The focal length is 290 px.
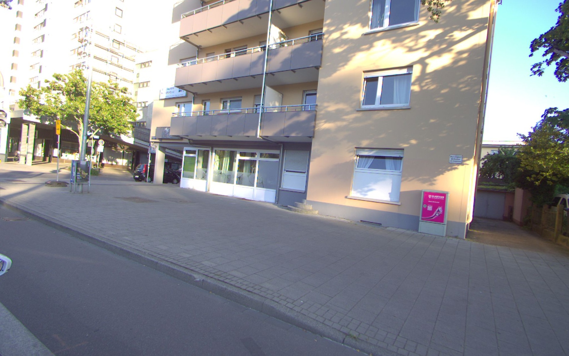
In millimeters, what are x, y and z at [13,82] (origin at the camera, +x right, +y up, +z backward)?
(-59586, 21705, -64075)

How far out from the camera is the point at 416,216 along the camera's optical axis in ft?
31.8

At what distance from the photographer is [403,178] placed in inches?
392

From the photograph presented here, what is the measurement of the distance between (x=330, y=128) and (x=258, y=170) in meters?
5.36

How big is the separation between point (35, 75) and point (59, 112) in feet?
166

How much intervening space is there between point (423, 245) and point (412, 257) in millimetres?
1449

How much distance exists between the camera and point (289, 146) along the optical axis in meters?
14.2

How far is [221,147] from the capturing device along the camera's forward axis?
56.4 ft

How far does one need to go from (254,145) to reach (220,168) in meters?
3.21

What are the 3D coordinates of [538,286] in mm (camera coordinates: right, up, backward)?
(4432, -1697, -5122)

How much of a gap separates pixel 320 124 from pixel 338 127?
810 mm

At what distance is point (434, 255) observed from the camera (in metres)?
6.63

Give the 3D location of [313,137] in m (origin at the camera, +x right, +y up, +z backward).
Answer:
(1.13, 1.89, -11.91)

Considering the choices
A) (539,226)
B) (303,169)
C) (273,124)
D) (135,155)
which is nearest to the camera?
(273,124)

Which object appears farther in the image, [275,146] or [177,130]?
[177,130]

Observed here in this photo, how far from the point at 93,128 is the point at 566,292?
4042 centimetres

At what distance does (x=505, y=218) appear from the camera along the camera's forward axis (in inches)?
951

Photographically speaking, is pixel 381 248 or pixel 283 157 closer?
pixel 381 248

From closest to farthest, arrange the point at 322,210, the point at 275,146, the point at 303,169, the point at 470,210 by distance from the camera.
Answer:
the point at 470,210 < the point at 322,210 < the point at 303,169 < the point at 275,146

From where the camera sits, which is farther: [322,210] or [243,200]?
[243,200]

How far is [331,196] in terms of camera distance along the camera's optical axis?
37.5 feet

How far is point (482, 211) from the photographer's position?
82.6ft

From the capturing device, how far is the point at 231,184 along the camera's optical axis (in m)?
16.6
